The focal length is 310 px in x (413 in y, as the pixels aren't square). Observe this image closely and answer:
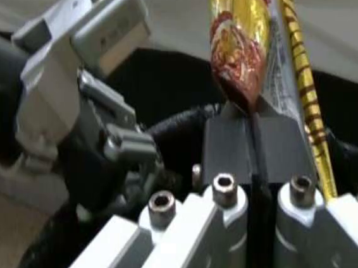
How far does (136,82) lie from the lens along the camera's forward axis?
478 mm

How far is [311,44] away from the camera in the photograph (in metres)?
0.39

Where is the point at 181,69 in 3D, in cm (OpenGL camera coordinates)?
(0.4, 7.2, -45.8)

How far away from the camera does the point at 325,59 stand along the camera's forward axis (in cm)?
38.7

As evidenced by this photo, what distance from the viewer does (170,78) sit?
46.6 centimetres

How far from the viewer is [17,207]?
634 mm

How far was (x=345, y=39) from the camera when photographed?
37.4cm

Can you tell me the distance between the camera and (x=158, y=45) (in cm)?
42.5

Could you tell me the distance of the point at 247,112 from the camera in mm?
121

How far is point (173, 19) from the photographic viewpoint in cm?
39.6
